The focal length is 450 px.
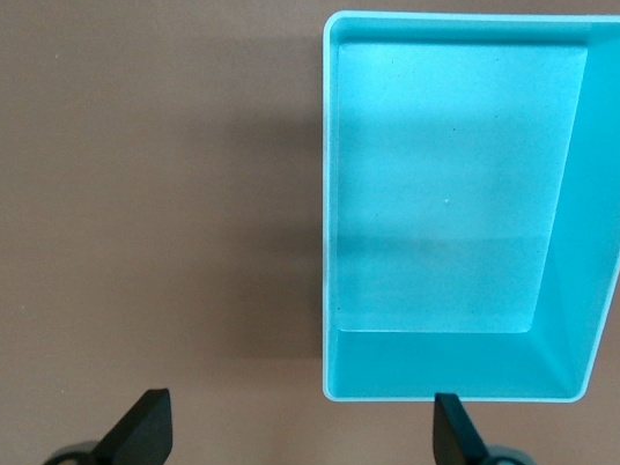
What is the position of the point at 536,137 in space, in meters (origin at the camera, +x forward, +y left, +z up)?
(0.410, -0.213, 0.090)

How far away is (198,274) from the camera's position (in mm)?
479

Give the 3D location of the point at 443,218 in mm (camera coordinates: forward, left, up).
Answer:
(442, -134, 14)

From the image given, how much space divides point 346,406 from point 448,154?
317 millimetres

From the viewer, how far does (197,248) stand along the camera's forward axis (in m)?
0.47

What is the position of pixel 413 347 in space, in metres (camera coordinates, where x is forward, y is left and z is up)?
(0.464, -0.109, -0.122)

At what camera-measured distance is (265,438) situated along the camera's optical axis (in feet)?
1.82

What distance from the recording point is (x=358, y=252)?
460mm

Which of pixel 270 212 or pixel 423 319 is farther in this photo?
pixel 423 319

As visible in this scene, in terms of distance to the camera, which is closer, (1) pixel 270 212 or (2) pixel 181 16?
(2) pixel 181 16

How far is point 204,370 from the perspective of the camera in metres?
0.52

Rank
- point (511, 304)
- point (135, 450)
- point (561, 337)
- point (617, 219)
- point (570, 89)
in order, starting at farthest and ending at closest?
1. point (511, 304)
2. point (561, 337)
3. point (570, 89)
4. point (617, 219)
5. point (135, 450)

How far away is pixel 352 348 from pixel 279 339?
8.6 cm

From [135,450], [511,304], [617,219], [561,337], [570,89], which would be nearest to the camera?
[135,450]

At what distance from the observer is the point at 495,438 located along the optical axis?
539mm

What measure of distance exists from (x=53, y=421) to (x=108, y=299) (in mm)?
197

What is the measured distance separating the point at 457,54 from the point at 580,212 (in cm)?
18.1

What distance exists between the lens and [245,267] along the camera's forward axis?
1.552 ft

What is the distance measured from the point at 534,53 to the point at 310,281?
0.30m

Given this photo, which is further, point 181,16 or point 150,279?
point 150,279

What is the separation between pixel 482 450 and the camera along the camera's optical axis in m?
0.11

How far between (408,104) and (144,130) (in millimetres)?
248

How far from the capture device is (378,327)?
1.605 feet
